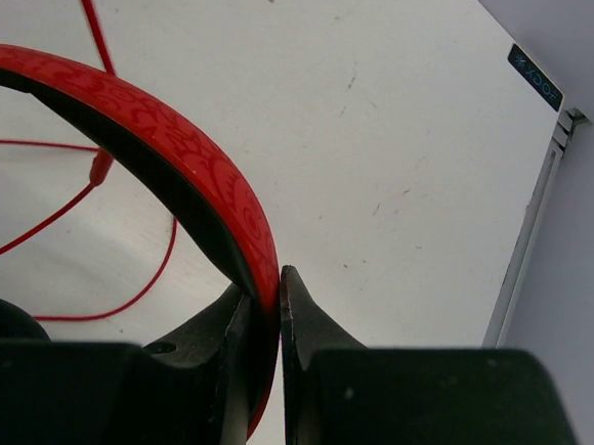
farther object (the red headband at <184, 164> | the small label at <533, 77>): The small label
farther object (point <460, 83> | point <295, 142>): Point <460, 83>
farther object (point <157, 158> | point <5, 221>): Point <5, 221>
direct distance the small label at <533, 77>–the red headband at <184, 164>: 0.594 m
